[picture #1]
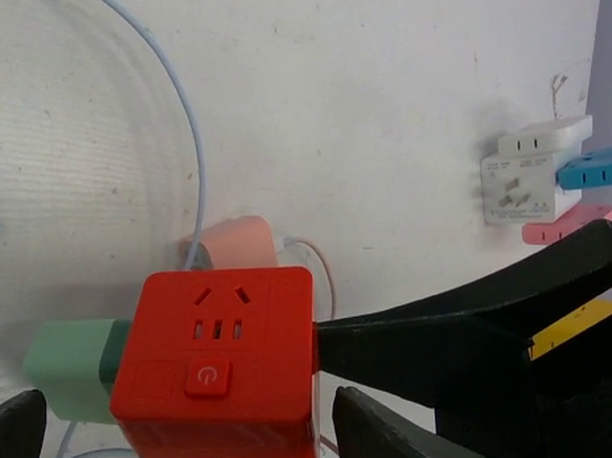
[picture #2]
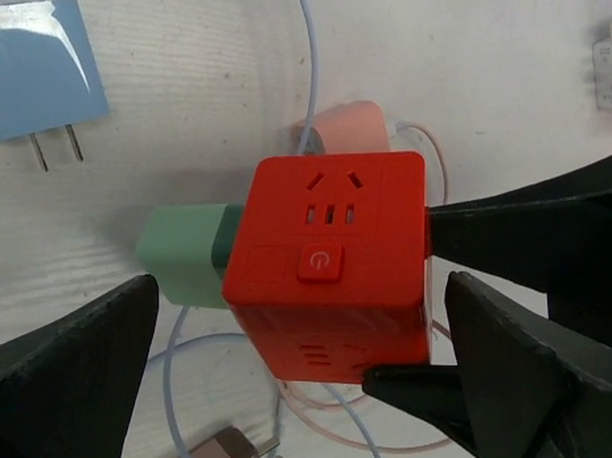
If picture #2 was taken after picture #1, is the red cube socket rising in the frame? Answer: yes
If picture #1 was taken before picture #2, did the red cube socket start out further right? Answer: no
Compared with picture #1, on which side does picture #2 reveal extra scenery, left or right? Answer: left
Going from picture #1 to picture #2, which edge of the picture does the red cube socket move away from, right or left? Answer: left
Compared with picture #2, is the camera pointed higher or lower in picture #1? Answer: higher
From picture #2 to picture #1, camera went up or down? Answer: up
